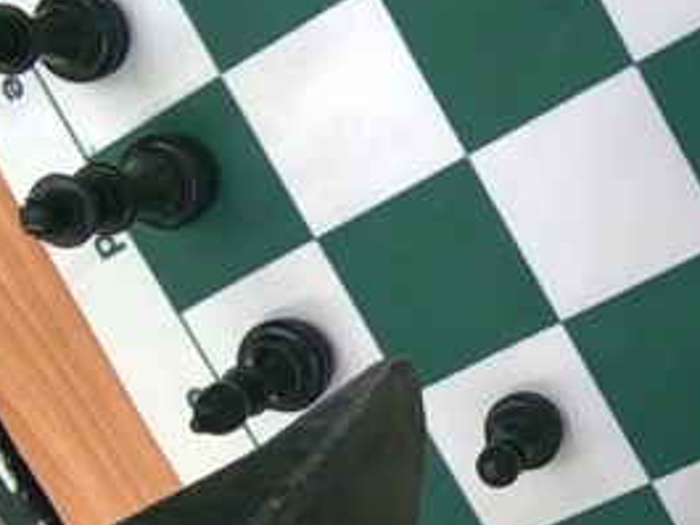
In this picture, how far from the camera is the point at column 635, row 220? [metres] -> 0.208m
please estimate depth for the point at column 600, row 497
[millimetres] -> 224mm
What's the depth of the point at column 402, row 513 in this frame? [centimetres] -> 13.7cm
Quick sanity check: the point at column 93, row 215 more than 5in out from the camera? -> yes
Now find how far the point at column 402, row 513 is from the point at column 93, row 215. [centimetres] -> 9.7cm
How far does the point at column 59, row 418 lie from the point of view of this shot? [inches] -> 10.8in
